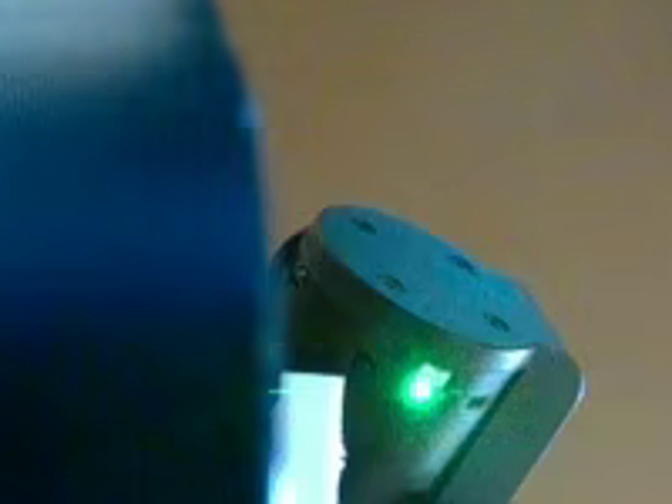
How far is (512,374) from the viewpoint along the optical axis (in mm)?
249

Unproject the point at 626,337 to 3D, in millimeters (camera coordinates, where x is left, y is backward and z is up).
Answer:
(-245, -1014, -76)

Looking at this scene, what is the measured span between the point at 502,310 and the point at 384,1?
80.6cm

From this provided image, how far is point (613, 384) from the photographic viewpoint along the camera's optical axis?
1.010 metres

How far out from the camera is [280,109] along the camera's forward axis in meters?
1.020

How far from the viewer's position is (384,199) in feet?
3.331

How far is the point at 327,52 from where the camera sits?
1025mm

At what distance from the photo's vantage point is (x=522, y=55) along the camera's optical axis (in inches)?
40.52

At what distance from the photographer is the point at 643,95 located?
102.9 centimetres

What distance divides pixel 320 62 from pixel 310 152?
0.084 m

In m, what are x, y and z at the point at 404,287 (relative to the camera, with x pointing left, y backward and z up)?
(-0.014, -0.246, -0.008)

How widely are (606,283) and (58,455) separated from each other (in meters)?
0.998

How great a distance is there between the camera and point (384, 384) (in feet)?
0.772

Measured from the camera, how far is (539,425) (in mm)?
262

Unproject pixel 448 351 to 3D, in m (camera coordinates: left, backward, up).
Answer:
(-0.022, -0.234, -0.021)
